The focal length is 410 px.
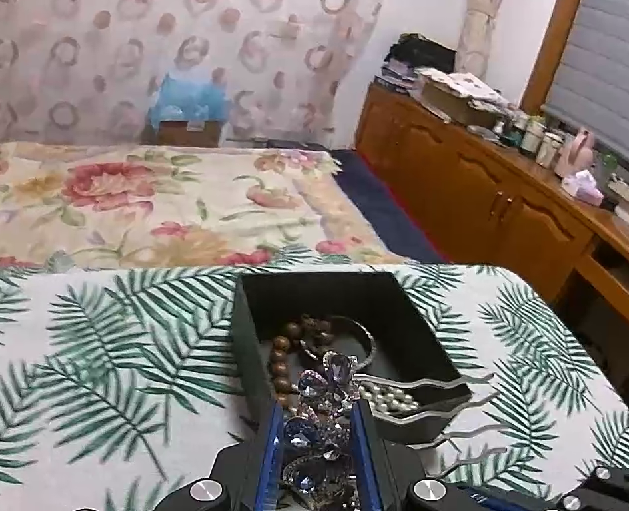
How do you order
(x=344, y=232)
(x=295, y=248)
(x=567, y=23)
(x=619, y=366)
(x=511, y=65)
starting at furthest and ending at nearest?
(x=511, y=65), (x=567, y=23), (x=619, y=366), (x=344, y=232), (x=295, y=248)

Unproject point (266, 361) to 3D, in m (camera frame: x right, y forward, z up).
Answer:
(-0.035, 0.292, -0.077)

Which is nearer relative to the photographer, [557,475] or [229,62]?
[557,475]

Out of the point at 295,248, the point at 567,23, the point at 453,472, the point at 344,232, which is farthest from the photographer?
the point at 567,23

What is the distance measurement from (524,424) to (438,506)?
0.964ft

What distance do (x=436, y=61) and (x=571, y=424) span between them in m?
2.09

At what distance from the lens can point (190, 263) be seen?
817 millimetres

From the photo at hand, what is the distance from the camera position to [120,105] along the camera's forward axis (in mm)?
1764

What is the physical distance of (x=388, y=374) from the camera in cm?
30.9

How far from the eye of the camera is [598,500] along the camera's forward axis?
0.349ft

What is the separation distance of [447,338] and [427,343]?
0.327 feet

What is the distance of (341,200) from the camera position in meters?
1.28

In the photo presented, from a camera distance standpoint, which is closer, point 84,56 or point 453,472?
point 453,472

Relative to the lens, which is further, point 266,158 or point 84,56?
point 84,56

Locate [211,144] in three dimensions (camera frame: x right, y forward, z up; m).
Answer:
(-0.474, 1.825, 0.526)

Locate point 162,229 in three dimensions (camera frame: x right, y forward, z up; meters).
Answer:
(-0.349, 0.904, 0.066)

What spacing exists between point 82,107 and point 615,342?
8.546 feet

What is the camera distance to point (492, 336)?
1.269ft

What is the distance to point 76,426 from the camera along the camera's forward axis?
0.687ft

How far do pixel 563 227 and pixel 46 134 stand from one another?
2270 millimetres

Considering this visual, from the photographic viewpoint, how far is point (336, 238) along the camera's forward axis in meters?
1.05

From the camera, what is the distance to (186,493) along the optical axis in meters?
0.07

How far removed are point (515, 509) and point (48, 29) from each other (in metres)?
2.15
